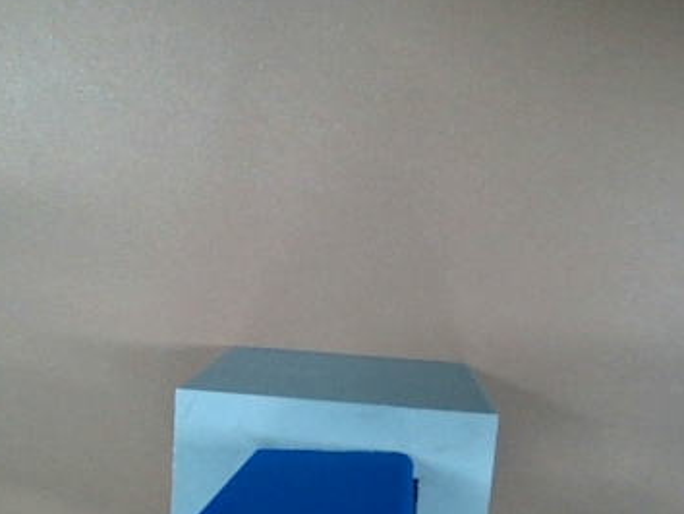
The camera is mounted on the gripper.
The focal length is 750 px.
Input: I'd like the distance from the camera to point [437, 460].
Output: 20.4 centimetres
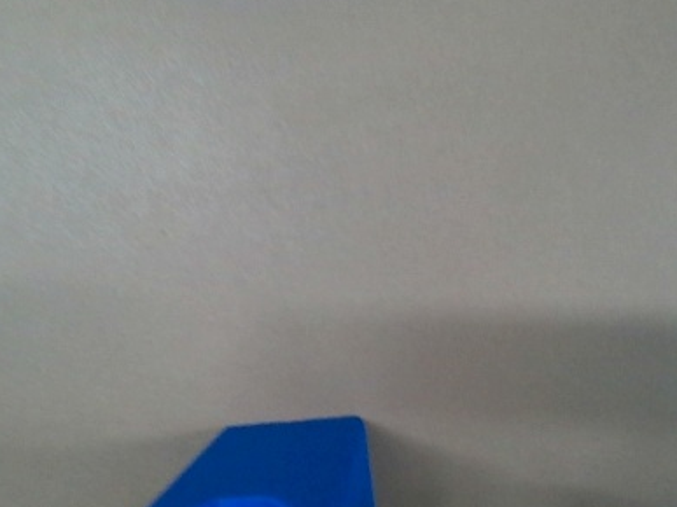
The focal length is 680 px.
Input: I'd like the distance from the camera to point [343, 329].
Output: 20.5 centimetres
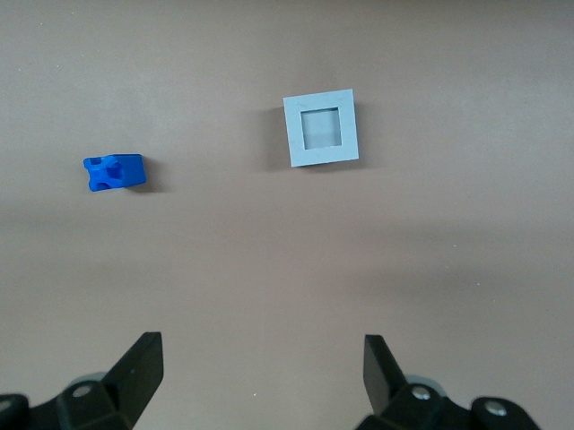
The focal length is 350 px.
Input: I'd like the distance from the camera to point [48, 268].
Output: 57.0 centimetres
